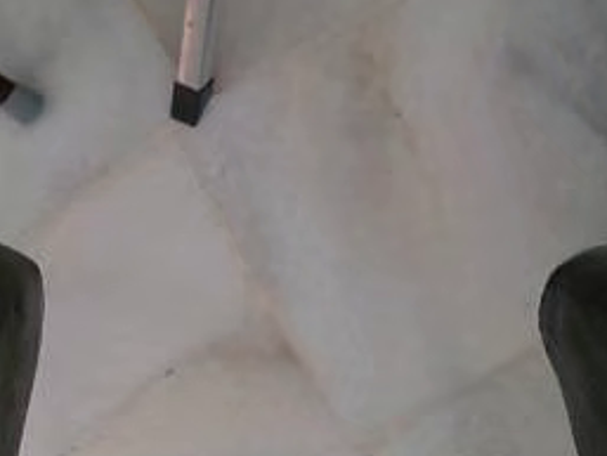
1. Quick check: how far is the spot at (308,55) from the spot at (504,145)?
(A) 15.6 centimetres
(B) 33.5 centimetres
A
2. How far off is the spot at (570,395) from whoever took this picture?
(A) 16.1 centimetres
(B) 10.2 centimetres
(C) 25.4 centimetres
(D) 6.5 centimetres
B
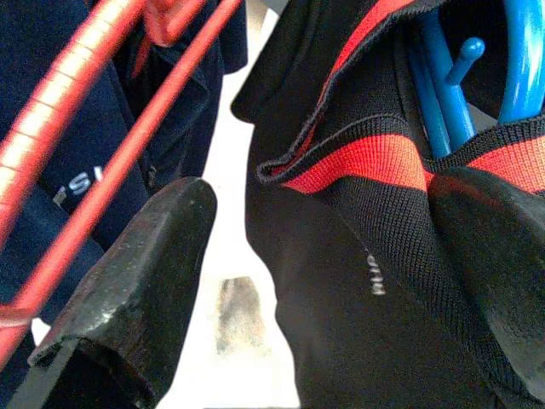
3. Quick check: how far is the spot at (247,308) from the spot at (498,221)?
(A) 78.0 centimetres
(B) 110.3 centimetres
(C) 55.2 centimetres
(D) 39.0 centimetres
A
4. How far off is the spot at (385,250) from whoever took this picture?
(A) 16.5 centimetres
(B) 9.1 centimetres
B
